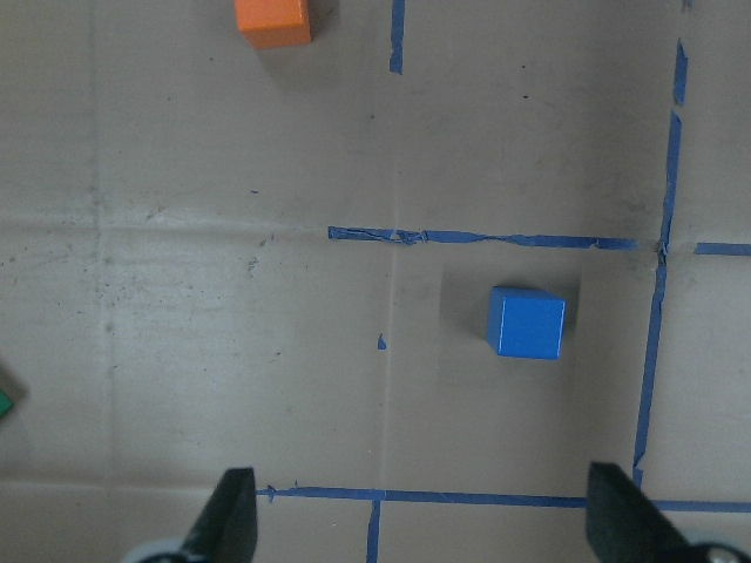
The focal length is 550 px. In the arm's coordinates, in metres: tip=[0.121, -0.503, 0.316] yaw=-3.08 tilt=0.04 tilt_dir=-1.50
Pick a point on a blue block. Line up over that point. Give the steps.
Blue block: pixel (525, 319)
Going straight down, the gripper lands at: (393, 322)
Error right in the image ≈ 0.103 m
Error up in the image ≈ 0.008 m
Image right, in the arm's axes = (cos(yaw), sin(yaw)) = (cos(-3.08), sin(-3.08)) = (-0.998, -0.062)
Image up, in the arm's axes = (-sin(yaw), cos(yaw)) = (0.062, -0.998)
Move = error right * image right + error up * image up = 0.103 * (-0.998, -0.062) + 0.008 * (0.062, -0.998) = (-0.102, -0.014) m
Goal = tip + move = (0.121, -0.503) + (-0.102, -0.014) = (0.019, -0.517) m
Length of the move = sqrt((-0.102)^2 + (-0.014)^2) = 0.103 m
Lined up already (within 0.02 m)? 0.103 >= 0.02, so no
